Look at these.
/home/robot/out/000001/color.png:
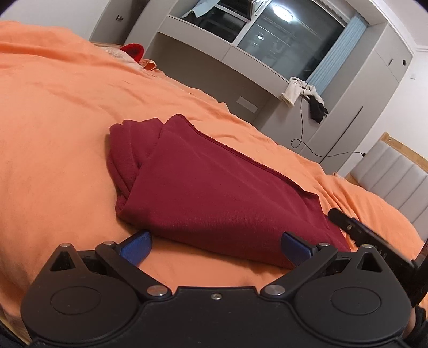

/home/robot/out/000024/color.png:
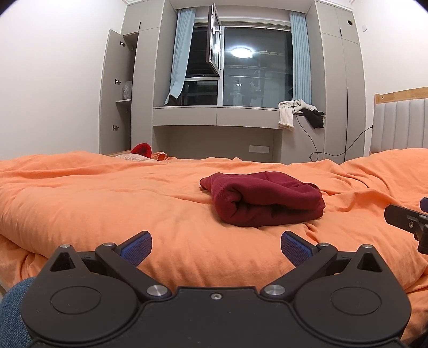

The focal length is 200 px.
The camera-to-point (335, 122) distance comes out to 175 cm.
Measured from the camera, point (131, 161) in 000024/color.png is 68 cm away.
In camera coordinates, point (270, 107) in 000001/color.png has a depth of 185 cm.
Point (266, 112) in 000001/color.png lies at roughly 190 cm from the camera.
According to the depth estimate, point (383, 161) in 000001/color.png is 114 cm from the camera.
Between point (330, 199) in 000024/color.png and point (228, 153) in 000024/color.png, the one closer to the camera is point (330, 199) in 000024/color.png.
